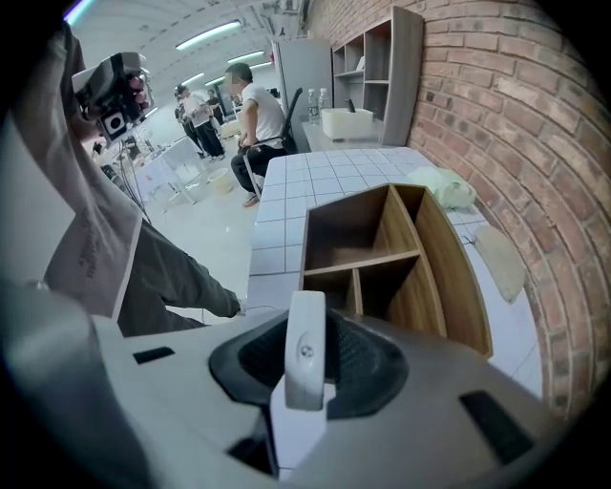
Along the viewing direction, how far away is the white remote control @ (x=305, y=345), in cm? 7 cm
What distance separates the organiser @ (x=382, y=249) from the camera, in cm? 19 cm
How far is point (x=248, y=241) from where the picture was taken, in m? 1.17 m
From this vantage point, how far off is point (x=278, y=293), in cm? 20 cm
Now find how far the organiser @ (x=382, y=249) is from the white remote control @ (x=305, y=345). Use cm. 16 cm
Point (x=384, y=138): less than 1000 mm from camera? yes
